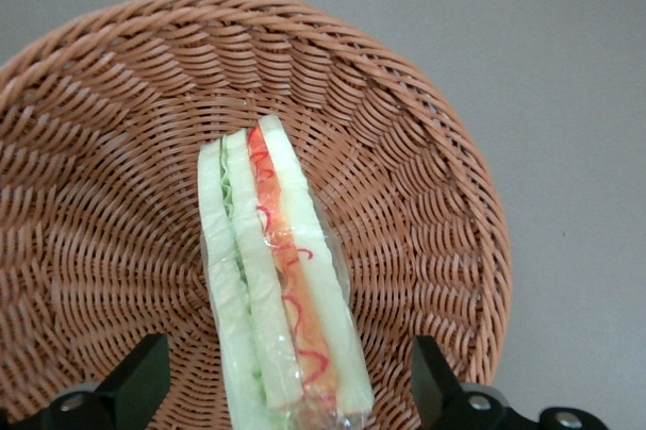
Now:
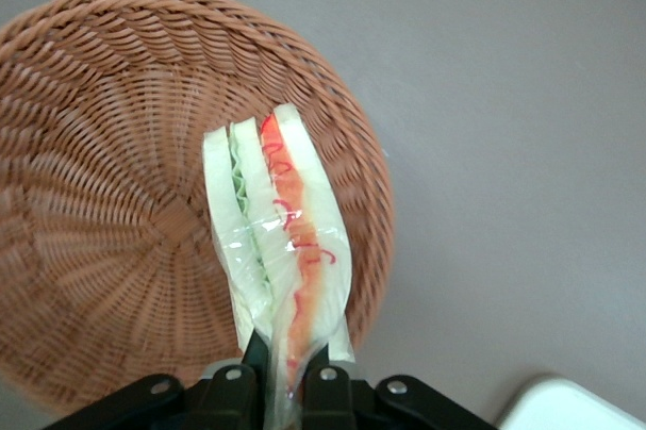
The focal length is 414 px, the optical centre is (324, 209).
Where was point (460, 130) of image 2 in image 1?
[561, 193]
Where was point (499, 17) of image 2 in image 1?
[617, 71]
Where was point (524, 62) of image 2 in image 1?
[638, 123]
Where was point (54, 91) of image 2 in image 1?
[99, 112]
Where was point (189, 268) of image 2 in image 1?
hidden
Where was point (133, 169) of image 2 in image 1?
[186, 214]
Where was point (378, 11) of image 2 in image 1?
[486, 51]
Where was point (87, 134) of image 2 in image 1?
[134, 166]
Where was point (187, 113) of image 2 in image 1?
hidden
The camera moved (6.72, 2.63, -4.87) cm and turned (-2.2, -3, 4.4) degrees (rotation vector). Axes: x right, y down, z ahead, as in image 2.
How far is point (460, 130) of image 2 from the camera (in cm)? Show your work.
Match in image 1: (561, 193)
Lens distortion: small
With the camera's turn undone = (561, 193) rotated by (2.2, 3, -4.4) degrees = (589, 157)
Disparity in x = 589 − 460 = 129 px
Pixels from centre = 589 − 324 = 265 px
Depth = (focal length × move right − pixels from centre × move ahead) ÷ disparity = (414 × 6.72 − 265 × (-4.87)) ÷ 129 = (2782.08 − (-1290.55)) ÷ 129 = 4072.63 ÷ 129 = 31.6 cm
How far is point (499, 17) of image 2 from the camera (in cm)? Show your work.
Match in image 1: (617, 71)
Lens distortion: small
With the camera's turn undone = (617, 71) rotated by (2.2, 3, -4.4) degrees = (643, 23)
Disparity in x = 643 − 499 = 144 px
Pixels from centre = 643 − 324 = 319 px
Depth = (focal length × move right − pixels from centre × move ahead) ÷ disparity = (414 × 6.72 − 319 × (-4.87)) ÷ 144 = (2782.08 − (-1553.53)) ÷ 144 = 4335.61 ÷ 144 = 30.1 cm
